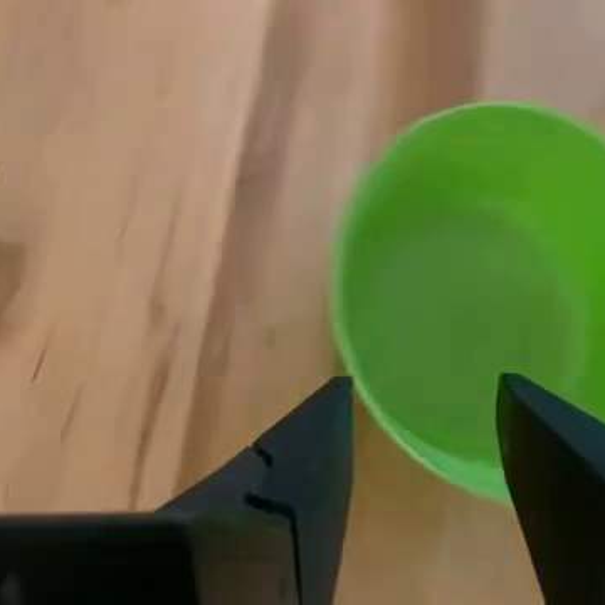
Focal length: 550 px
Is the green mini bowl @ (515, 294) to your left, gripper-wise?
Nope.
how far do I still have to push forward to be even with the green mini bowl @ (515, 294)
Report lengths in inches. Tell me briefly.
Approximately 3.9 inches.
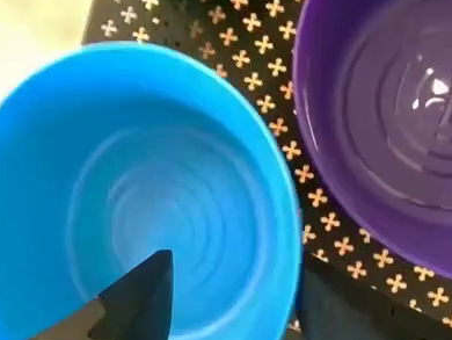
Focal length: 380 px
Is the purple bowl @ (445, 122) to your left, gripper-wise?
Nope.
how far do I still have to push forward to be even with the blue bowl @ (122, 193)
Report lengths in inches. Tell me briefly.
Approximately 1.7 inches.
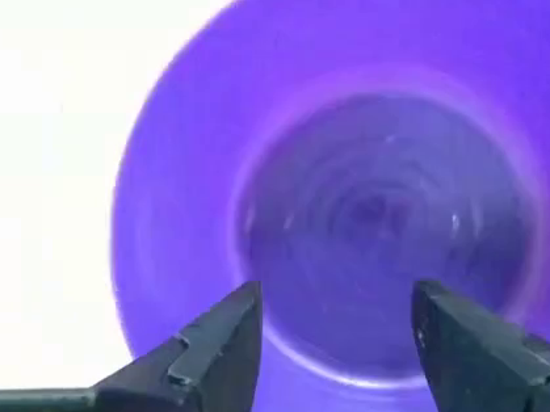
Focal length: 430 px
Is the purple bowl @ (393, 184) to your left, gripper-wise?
Nope.
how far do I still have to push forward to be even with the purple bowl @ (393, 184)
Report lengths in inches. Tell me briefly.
Approximately 1.2 inches.
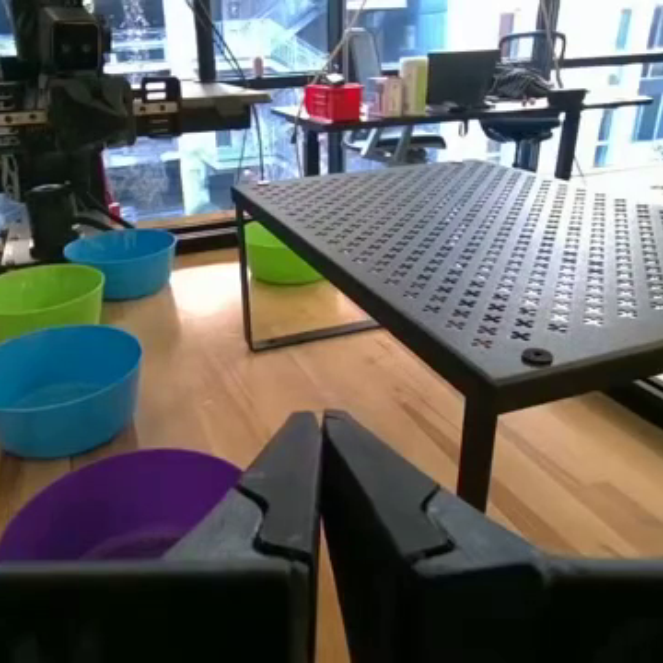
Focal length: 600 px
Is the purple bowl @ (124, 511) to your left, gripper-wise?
Yep.
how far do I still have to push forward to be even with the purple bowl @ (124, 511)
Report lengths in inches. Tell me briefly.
Approximately 6.4 inches.
